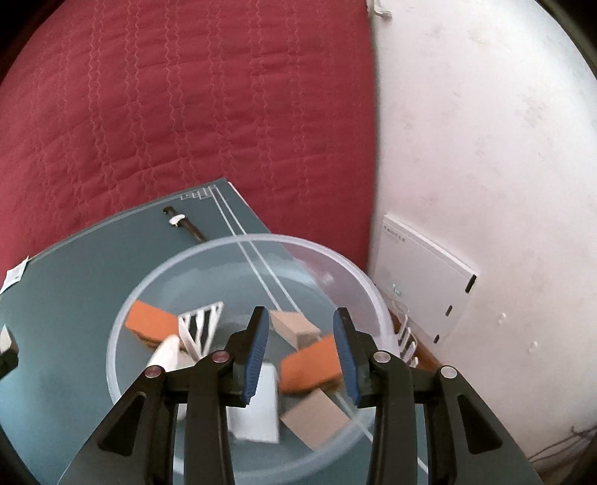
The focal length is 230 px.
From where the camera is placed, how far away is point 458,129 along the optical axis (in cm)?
42.5

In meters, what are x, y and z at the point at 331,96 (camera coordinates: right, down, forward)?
(0.087, -0.438, 0.532)

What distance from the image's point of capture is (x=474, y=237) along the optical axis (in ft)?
1.63

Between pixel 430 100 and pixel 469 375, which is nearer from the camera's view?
pixel 430 100

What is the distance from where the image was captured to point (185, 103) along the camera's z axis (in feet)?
1.28

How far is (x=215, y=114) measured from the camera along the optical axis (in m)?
0.44

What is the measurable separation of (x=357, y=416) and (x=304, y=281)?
0.480ft

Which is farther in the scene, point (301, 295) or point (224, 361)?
point (301, 295)

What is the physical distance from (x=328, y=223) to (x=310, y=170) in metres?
0.20

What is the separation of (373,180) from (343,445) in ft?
2.59

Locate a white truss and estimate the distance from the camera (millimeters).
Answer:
(200, 328), 152 millimeters

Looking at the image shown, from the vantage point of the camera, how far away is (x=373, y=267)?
3.086 ft

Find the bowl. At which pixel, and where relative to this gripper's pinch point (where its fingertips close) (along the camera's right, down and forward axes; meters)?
(149, 284), offset (-0.147, -0.007, 0.059)

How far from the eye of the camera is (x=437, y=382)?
0.198 feet

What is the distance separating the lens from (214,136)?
1.525ft

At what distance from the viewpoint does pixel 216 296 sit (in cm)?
21.8

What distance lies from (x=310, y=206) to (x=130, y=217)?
493 millimetres

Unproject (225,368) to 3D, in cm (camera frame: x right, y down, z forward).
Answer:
(-2.6, 4.0, 7.0)

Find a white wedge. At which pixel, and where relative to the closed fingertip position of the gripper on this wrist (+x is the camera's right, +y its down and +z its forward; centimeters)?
(258, 410), offset (-2.7, 5.8, -1.5)
